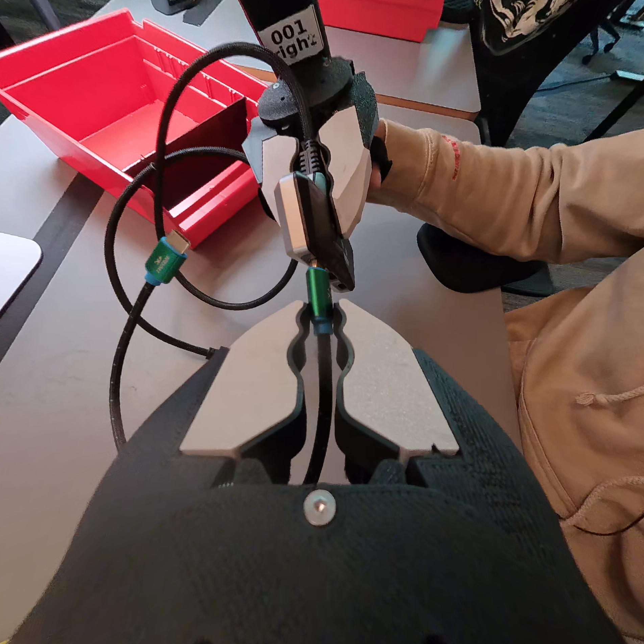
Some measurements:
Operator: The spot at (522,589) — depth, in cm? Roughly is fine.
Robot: Around 4 cm.
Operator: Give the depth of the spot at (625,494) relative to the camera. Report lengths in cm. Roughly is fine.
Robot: I'd estimate 23 cm.
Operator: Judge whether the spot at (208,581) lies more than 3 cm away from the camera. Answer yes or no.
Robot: yes
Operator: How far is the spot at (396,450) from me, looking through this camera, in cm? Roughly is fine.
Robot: Close to 6 cm.
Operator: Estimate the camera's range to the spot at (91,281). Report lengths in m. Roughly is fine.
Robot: It's roughly 0.32 m from the lens.
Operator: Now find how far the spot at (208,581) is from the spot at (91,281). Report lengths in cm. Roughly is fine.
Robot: The distance is about 39 cm.
